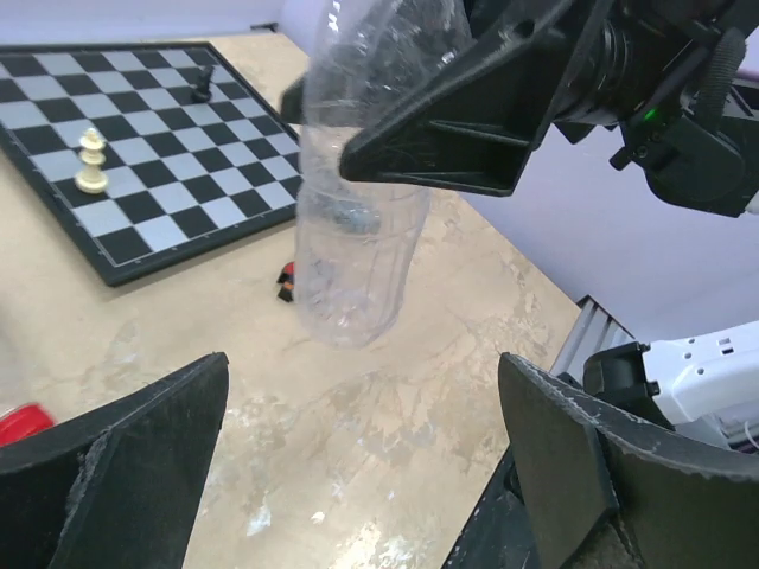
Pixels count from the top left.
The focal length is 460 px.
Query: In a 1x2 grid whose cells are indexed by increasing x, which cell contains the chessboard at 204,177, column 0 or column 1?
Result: column 0
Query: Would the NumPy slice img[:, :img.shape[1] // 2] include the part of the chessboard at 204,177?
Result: yes
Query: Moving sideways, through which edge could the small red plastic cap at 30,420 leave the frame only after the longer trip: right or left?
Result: right
